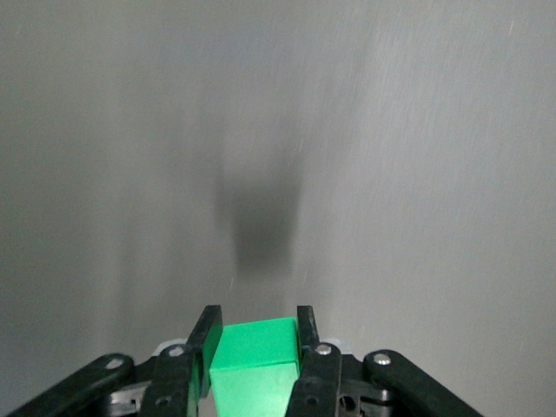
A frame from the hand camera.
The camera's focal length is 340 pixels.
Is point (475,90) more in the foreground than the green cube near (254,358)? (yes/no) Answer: No.
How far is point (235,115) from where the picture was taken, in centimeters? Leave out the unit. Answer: 19.5
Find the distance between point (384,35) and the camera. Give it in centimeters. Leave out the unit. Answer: 18.3
